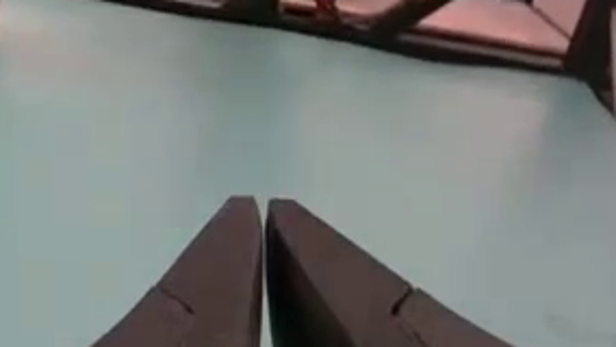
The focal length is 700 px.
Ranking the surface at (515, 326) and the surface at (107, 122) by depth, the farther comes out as the surface at (107, 122).
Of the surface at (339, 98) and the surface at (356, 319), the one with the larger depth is the surface at (339, 98).
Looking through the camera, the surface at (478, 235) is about 39.8 cm away.
